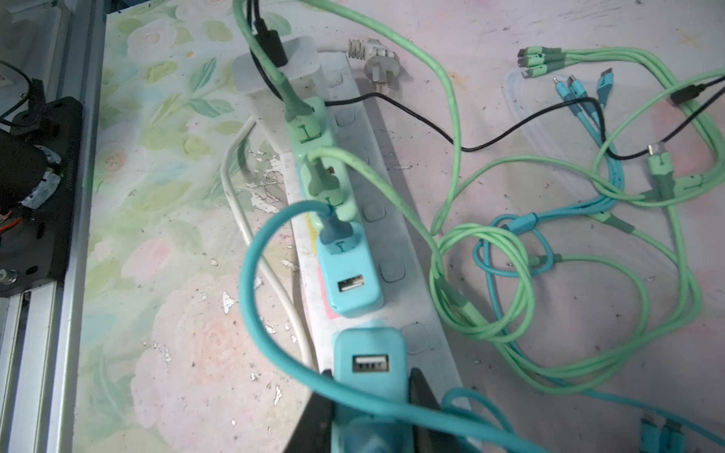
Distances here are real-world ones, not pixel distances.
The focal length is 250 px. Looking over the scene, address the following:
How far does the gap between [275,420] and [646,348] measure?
250 millimetres

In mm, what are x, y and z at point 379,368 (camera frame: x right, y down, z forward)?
(3, 41, 84)

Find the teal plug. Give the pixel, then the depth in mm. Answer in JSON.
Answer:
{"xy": [368, 362], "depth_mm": 85}

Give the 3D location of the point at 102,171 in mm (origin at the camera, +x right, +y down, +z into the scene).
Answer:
(-267, -61, 256)

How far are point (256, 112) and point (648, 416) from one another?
30.3 centimetres

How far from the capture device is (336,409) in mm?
80

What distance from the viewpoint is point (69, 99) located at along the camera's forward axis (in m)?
0.28

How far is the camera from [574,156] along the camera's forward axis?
21.4cm

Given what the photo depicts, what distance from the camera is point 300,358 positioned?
18.4cm

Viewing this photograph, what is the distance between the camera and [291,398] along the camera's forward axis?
0.577 ft

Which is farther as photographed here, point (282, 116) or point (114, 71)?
point (114, 71)

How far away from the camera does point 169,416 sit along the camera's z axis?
179 millimetres

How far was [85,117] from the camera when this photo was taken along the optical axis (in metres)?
0.28

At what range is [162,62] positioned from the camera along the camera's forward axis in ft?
0.98

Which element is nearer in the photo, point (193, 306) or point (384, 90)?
point (193, 306)

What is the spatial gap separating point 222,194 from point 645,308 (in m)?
0.34

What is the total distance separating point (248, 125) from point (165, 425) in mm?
241
